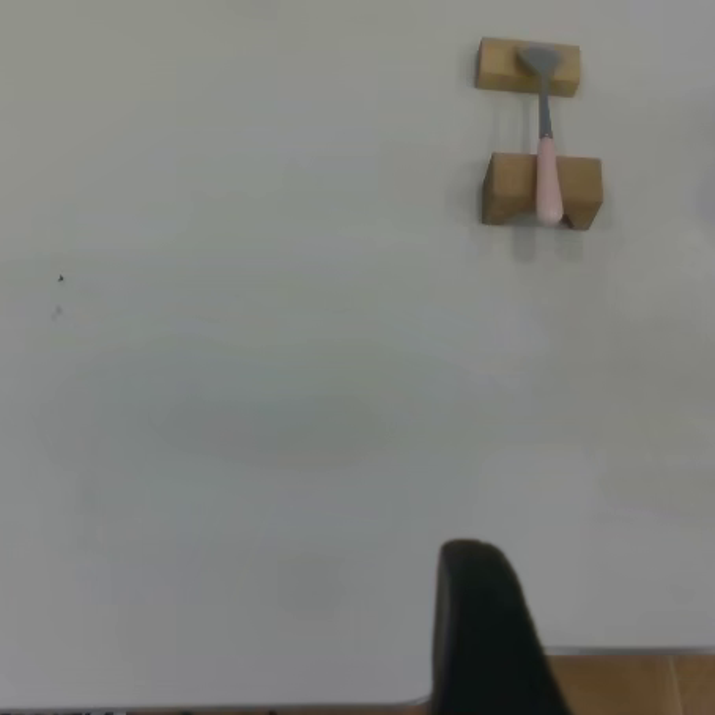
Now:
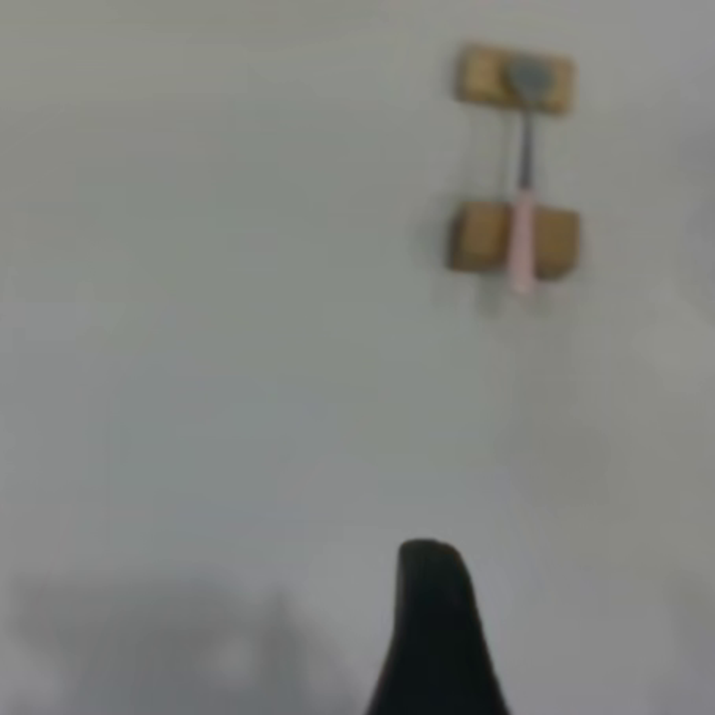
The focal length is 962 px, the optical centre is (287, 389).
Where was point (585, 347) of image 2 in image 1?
[618, 282]
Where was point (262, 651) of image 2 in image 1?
[323, 563]
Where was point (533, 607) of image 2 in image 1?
[592, 515]
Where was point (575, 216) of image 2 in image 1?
[597, 161]
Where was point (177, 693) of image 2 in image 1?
[241, 605]
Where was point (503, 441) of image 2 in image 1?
[547, 367]
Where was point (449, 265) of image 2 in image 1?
[482, 220]
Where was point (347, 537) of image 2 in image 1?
[401, 457]
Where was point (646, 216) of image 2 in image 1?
[663, 171]
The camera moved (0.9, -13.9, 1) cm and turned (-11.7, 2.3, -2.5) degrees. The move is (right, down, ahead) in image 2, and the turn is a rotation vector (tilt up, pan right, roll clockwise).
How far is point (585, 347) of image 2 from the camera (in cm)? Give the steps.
Match in image 1: (618, 282)
Lens distortion: small
With the camera's turn undone = (618, 282) rotated by (11.7, -2.3, 2.5) degrees = (597, 93)
Disparity in y = 93 − 347 = -254 px
Pixels from centre = 93 − 389 = -296 px
Depth = (focal length × move down − pixels from centre × move ahead) ÷ disparity = (962 × (-13.9) − (-296) × 1) ÷ (-254) = (-13371.8 − (-296)) ÷ (-254) = -13075.8 ÷ (-254) = 51.5 cm
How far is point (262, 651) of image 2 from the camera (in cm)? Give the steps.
Match in image 1: (323, 563)
Lens distortion: small
With the camera's turn undone = (323, 563) rotated by (11.7, -2.3, 2.5) degrees = (281, 365)
Disparity in y = 365 − 651 = -286 px
Pixels from centre = 365 − 389 = -24 px
Depth = (focal length × move down − pixels from centre × move ahead) ÷ disparity = (962 × (-13.9) − (-24) × 1) ÷ (-286) = (-13371.8 − (-24)) ÷ (-286) = -13347.8 ÷ (-286) = 46.7 cm
